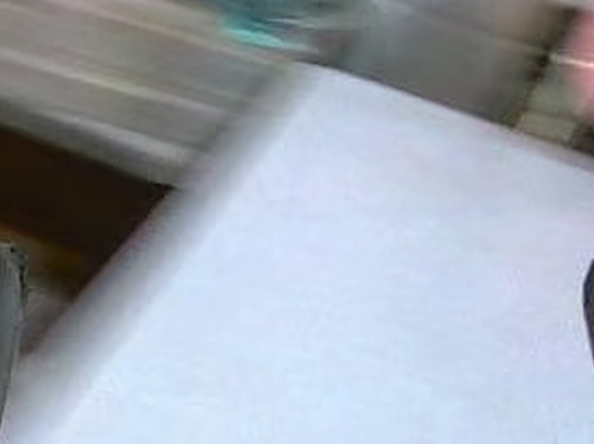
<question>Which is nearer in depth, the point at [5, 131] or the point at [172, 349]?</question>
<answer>the point at [172, 349]</answer>
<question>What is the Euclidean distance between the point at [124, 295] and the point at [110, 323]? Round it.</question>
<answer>2 centimetres</answer>
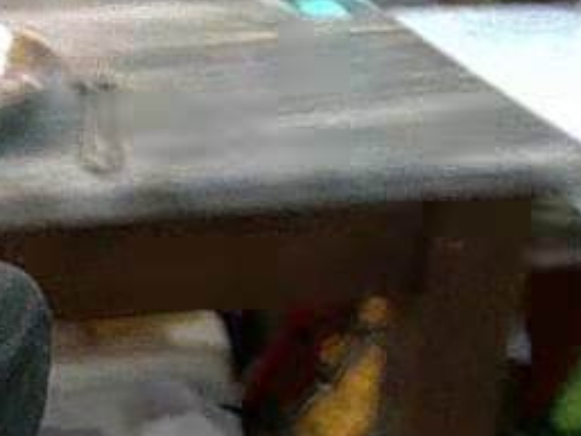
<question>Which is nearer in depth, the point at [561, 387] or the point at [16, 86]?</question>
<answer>the point at [16, 86]</answer>
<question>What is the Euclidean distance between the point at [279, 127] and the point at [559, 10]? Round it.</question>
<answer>45 centimetres</answer>
